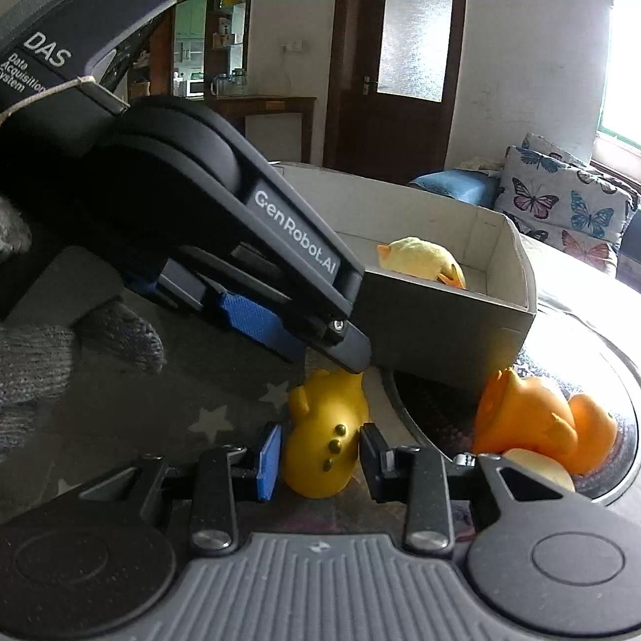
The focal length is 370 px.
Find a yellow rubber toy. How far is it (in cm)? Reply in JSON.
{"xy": [325, 437], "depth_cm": 13.1}
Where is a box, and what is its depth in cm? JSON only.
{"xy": [444, 327], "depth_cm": 20.5}
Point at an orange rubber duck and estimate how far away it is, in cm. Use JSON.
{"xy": [533, 422], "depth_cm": 16.5}
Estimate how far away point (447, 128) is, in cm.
168.8
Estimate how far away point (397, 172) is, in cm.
214.1
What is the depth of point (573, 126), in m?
1.26
